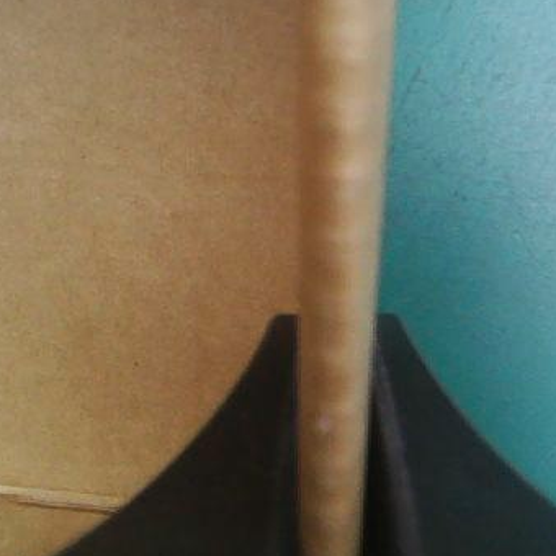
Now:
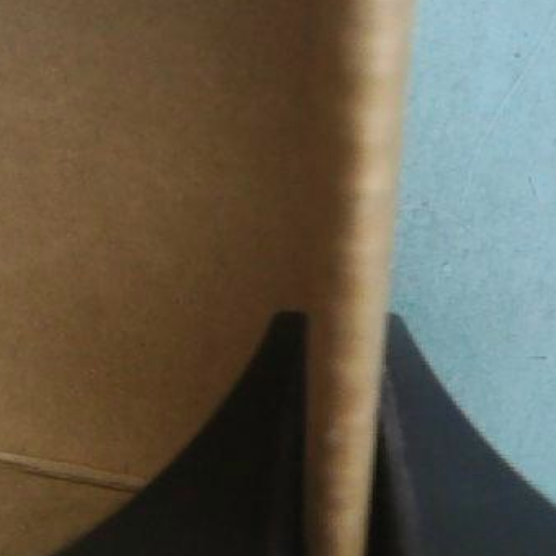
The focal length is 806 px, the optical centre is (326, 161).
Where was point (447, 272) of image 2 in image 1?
[515, 239]
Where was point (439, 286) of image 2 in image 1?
[505, 250]
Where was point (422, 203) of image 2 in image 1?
[502, 177]
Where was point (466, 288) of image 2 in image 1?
[531, 256]
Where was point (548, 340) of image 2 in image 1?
out of view
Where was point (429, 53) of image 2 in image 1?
[530, 48]
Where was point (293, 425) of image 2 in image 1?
on the gripper
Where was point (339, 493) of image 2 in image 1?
moved
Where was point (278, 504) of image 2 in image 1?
on the gripper
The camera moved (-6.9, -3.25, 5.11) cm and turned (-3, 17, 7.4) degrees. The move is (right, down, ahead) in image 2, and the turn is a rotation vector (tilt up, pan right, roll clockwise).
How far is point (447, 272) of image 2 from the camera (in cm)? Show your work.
Match in image 1: (515, 239)
Lens distortion: small
Corrected for the turn = (515, 239) rotated by (3, -17, -7.4) degrees = (278, 186)
Disparity in x = 278 - 447 = -169 px
Pixels from centre = 278 - 326 = -48 px
Depth = (focal length · move right - pixels from centre · move ahead) / disparity = (806 · (-6.9) - (-48) · 5.11) / (-169) = (-5561.4 - (-245.28)) / (-169) = -5316.12 / (-169) = 31.5 cm
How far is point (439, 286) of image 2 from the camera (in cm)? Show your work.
Match in image 1: (505, 250)
Lens distortion: small
Corrected for the turn = (505, 250) rotated by (3, -17, -7.4) degrees = (270, 198)
Disparity in x = 270 - 439 = -169 px
Pixels from centre = 270 - 326 = -56 px
Depth = (focal length · move right - pixels from centre · move ahead) / disparity = (806 · (-6.9) - (-56) · 5.11) / (-169) = (-5561.4 - (-286.16)) / (-169) = -5275.24 / (-169) = 31.2 cm
